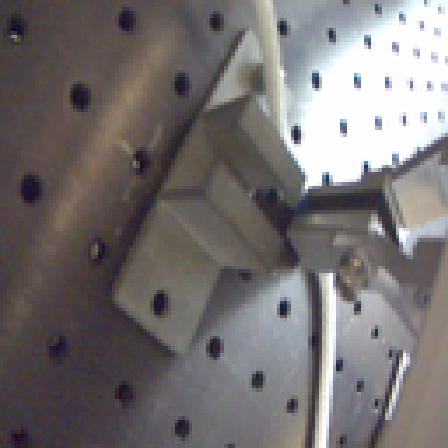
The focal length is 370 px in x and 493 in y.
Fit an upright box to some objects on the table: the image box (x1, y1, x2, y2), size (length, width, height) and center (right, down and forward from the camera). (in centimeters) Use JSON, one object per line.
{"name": "gray metal bracket", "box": [112, 32, 304, 354], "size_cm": [8.3, 2.9, 2.8], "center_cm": [0.3, -1.0, 11.1]}

